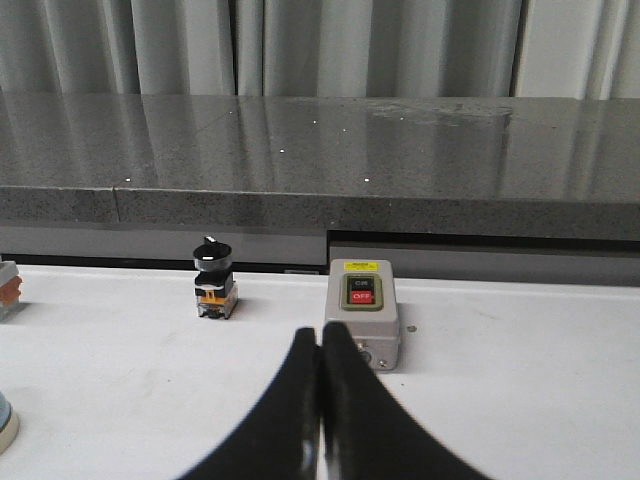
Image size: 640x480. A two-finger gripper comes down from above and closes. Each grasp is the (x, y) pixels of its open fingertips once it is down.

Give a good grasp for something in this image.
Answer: [[184, 270], [243, 270]]

